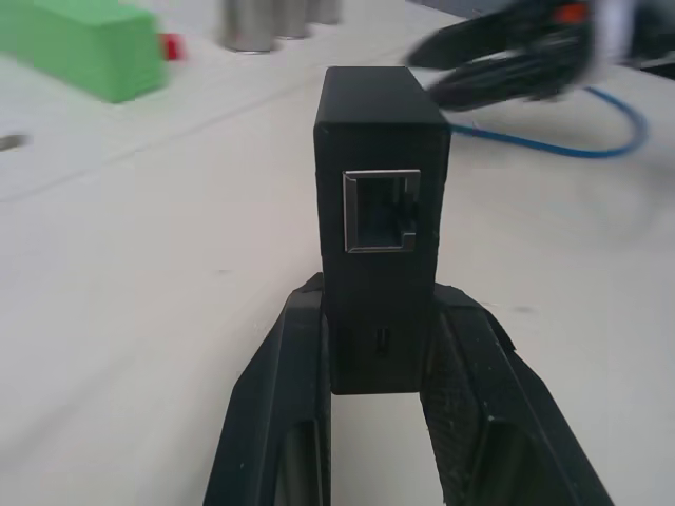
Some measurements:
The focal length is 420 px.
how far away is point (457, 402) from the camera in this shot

~6.7 centimeters

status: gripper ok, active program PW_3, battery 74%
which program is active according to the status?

the active program is PW_3.

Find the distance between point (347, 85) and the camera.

~8.6 centimeters

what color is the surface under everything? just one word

white

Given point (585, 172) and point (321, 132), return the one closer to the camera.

point (321, 132)

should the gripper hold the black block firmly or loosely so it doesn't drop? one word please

firmly

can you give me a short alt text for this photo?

robot gripper holding a black rectangular block

